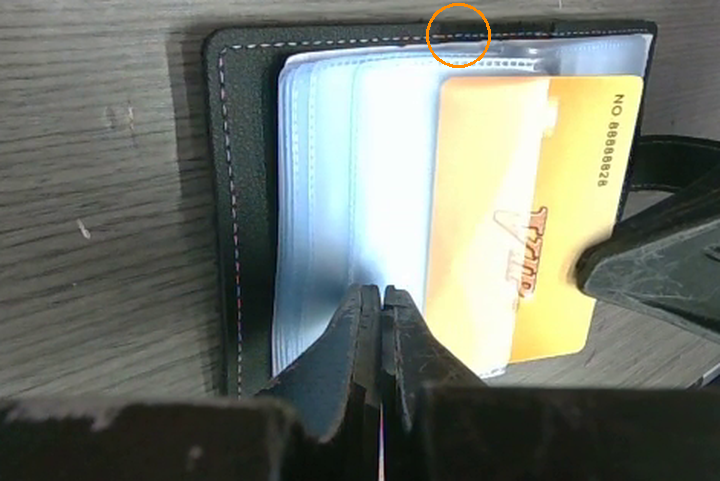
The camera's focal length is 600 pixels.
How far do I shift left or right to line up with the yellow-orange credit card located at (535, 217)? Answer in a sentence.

The side offset from the fingertips to the yellow-orange credit card located at (535, 217) works out to 4.2 cm to the right.

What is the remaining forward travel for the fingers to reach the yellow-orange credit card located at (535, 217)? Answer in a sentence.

The gripper's remaining advance to be level with the yellow-orange credit card located at (535, 217) is 2.2 cm.

